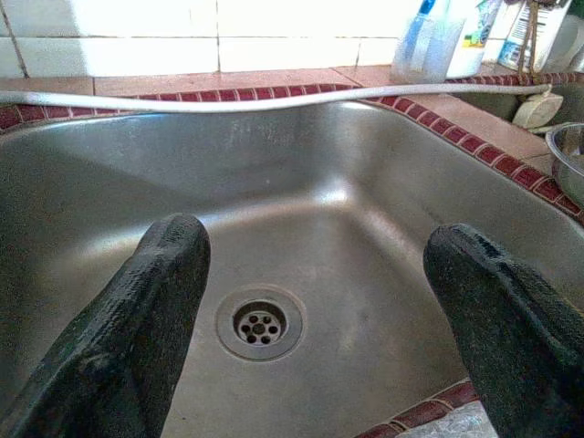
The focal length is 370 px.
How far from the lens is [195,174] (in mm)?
382

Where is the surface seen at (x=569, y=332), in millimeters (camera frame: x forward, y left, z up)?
(60, -44, -19)

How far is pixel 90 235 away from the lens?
0.354 m

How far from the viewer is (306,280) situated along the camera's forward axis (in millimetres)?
385

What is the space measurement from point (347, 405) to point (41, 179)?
1.008 ft

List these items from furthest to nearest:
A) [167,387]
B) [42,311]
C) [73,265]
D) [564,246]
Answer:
[73,265] > [42,311] > [564,246] > [167,387]

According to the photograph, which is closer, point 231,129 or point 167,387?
point 167,387

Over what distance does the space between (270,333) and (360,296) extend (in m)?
0.101

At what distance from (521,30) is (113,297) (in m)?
0.659

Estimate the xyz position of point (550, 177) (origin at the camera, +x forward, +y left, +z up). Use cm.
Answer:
(28.5, -19.6, 3.2)

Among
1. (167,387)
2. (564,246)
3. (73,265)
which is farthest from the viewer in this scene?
(73,265)

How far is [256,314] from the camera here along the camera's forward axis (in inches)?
13.70

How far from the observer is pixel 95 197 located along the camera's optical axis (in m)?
0.343

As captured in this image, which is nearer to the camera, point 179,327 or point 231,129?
point 179,327

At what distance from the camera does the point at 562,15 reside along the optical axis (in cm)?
50.2

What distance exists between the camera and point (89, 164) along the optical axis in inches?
12.86

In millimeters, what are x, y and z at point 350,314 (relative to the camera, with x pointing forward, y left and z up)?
(357, -52, -93)

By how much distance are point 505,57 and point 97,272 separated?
0.629 metres

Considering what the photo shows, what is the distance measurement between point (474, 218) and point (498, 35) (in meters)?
0.392

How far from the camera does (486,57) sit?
0.574 meters

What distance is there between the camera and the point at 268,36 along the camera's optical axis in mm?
418

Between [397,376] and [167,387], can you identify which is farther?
[397,376]

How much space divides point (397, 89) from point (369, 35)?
11.9cm
